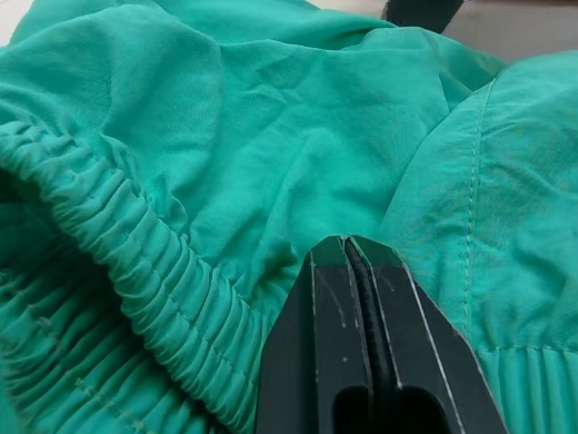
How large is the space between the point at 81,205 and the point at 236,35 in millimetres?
104

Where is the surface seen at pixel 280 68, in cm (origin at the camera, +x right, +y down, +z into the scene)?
(-0.3, -4.7, 13.5)

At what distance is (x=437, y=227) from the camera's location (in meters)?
0.094

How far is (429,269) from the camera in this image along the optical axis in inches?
3.65

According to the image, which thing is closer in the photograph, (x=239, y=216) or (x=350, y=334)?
(x=350, y=334)

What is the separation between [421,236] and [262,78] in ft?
0.232

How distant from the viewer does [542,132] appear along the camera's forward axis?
9.9 centimetres

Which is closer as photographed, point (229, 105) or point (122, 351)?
point (122, 351)

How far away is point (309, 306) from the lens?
64mm

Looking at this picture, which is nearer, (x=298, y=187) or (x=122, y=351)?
(x=122, y=351)

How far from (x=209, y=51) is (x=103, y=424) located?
101 mm

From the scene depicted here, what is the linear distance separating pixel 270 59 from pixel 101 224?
0.089 meters

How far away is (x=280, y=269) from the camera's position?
0.096 m

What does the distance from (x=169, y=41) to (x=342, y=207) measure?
0.063 metres

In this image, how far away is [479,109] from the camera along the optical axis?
110 mm

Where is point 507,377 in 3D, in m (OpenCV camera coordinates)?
(0.041, 0.030, 0.079)

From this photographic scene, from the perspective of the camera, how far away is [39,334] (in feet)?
0.222

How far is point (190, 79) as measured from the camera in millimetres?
117

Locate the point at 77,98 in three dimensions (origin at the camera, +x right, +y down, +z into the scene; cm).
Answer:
(-4.7, -2.6, 9.7)

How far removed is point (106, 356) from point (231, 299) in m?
0.023

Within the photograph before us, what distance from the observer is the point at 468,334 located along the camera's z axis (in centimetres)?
8.2
